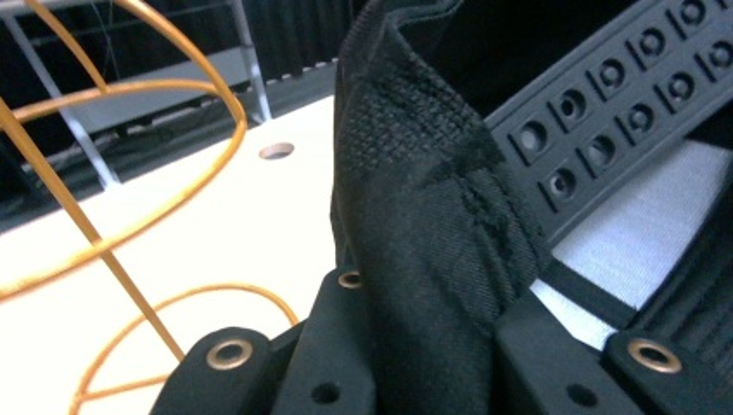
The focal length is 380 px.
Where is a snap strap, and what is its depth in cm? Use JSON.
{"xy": [623, 113], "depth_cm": 8.9}
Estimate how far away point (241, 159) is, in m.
0.49
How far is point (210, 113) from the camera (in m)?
2.08
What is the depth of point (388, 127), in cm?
6.3
